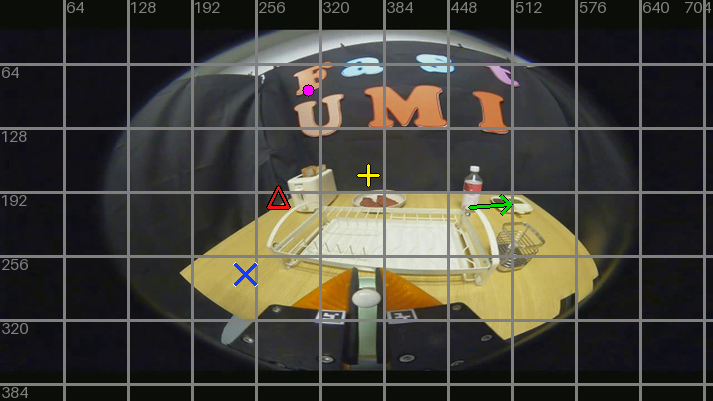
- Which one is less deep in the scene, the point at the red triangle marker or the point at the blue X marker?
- The point at the blue X marker
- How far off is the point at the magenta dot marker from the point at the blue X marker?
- 40.6 inches
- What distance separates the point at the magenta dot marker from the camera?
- 31.1 inches
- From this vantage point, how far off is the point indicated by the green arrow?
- 21.9 inches
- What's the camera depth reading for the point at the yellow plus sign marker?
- 34.7 inches
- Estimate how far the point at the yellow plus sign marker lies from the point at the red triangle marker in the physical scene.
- 24.2 inches
